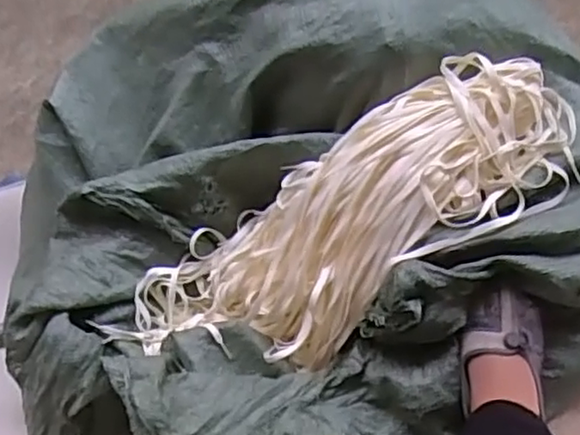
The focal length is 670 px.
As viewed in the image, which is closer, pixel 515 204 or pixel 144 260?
pixel 515 204

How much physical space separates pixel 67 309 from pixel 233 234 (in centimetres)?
21.3

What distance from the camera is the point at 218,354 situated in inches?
29.61

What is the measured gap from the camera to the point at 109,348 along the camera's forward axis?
78.1cm

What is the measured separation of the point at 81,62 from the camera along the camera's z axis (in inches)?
33.95

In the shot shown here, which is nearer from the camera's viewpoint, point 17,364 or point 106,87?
point 17,364

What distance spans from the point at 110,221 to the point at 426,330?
0.406 m

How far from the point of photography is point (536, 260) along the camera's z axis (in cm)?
67.2

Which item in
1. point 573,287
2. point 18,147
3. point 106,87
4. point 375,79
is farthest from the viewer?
point 18,147

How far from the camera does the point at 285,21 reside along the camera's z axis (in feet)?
2.550

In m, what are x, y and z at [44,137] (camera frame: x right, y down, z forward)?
(-0.313, -0.102, 0.853)

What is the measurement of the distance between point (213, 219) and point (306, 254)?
0.145 m

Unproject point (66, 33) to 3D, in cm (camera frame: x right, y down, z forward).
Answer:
(-49.7, -40.8, 148.8)

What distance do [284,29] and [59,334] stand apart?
43.1 centimetres

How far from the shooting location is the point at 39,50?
55.14 inches

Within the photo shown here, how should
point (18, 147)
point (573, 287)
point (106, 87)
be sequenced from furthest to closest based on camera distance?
point (18, 147) → point (106, 87) → point (573, 287)

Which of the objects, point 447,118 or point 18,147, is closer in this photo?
point 447,118

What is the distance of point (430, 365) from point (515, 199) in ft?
0.642

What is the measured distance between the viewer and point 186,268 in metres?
0.823

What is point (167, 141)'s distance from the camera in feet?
2.721

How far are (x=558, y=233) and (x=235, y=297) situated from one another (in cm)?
36.9

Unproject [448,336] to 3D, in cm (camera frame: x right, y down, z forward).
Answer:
(16.7, 12.5, 70.4)

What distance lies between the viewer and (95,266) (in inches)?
31.29
